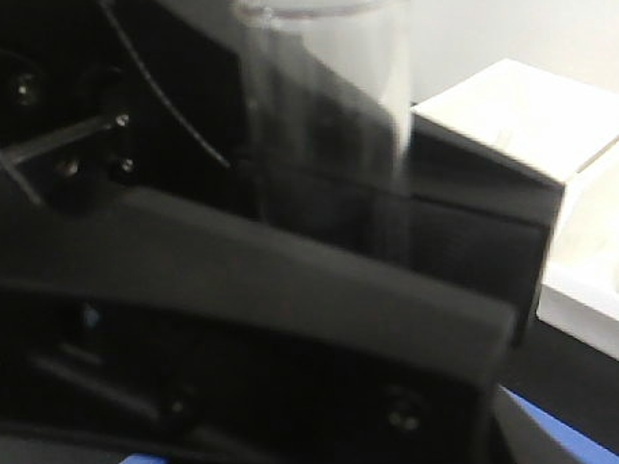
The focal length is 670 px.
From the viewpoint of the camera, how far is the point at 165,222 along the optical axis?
0.066 m

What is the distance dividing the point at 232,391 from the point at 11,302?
22 mm

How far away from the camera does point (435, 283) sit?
0.065 meters

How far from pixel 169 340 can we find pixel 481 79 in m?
0.637

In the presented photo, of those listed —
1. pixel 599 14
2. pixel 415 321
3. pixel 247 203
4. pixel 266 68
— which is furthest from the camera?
pixel 599 14

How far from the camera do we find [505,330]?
2.44 inches

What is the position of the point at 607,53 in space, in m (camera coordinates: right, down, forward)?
(0.304, -0.182, 0.671)

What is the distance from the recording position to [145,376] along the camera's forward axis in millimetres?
67

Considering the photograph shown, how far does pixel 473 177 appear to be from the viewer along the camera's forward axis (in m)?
0.100

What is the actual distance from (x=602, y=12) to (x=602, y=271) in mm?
270

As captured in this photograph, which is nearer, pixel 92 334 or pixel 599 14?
pixel 92 334

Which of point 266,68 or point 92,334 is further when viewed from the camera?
point 266,68

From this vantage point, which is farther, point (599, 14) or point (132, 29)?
point (599, 14)

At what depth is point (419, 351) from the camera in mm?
58

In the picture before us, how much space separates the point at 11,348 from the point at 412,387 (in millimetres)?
41

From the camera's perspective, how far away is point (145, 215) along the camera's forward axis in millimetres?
67

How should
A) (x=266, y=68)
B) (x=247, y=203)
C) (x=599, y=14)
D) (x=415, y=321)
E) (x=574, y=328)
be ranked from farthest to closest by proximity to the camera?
1. (x=599, y=14)
2. (x=574, y=328)
3. (x=247, y=203)
4. (x=266, y=68)
5. (x=415, y=321)

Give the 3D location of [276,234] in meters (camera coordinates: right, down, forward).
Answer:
(-0.003, 0.000, 0.068)

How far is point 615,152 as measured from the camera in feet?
1.745

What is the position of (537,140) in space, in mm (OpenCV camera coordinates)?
(238, -96, 688)

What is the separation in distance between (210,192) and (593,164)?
458mm

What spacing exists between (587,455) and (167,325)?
1.271 feet

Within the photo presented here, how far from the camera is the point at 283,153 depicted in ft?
0.313
